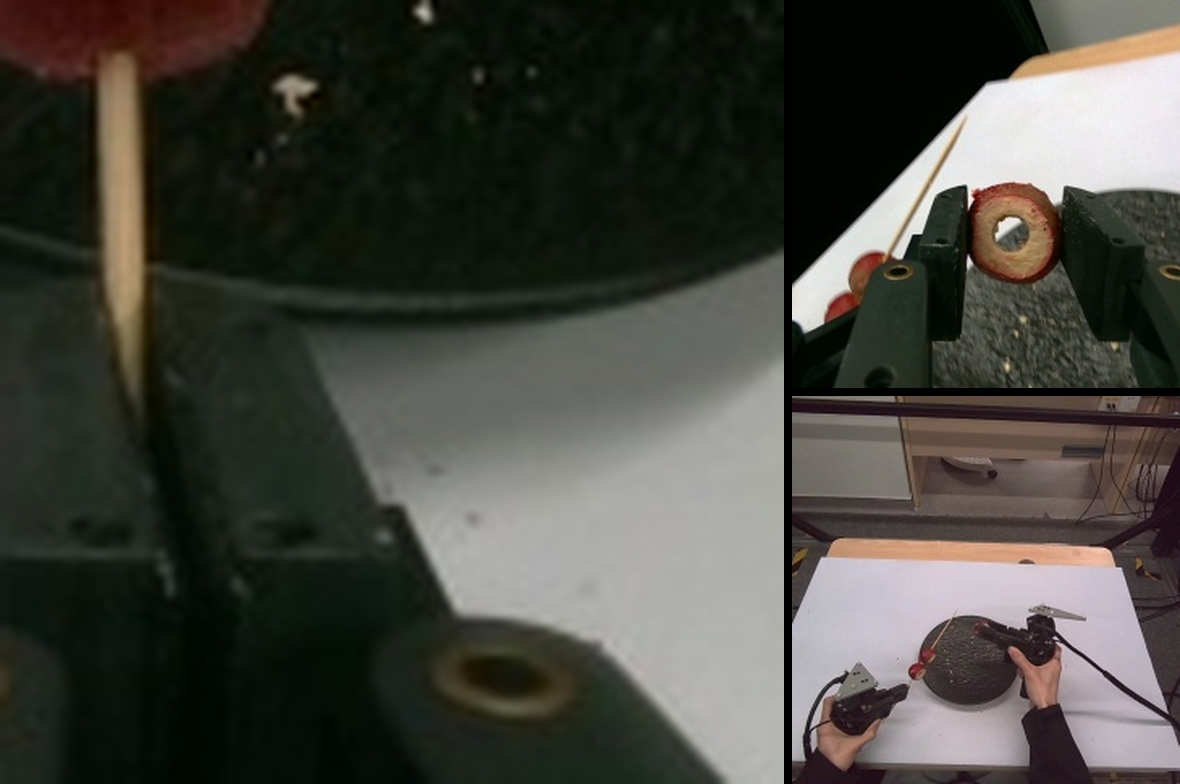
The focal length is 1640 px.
* **Euclidean the thin wooden skewer @ (117, 191)–pixel (312, 3):** 12 cm.
* **Euclidean pixel (146, 343)–pixel (682, 652):** 10 cm.
* **Euclidean pixel (569, 606)–pixel (86, 328):** 9 cm.
* **Euclidean pixel (403, 433)–pixel (735, 523):** 4 cm.
